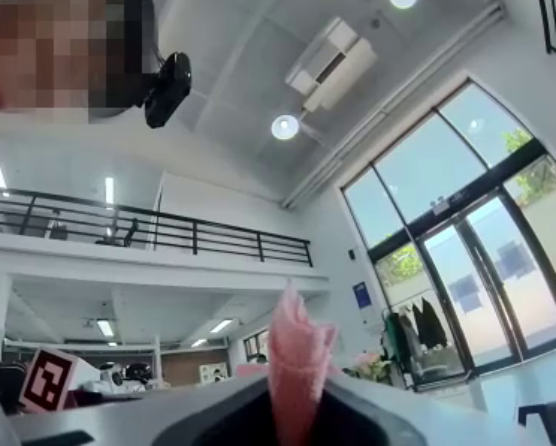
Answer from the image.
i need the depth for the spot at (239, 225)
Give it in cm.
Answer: Approximately 443.3 cm.
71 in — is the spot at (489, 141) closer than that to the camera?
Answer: No.
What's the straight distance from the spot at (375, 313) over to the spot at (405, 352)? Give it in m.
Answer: Approximately 0.835 m.
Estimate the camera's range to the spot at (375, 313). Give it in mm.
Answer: Approximately 3392 mm.
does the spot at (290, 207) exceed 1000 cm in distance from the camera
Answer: No.
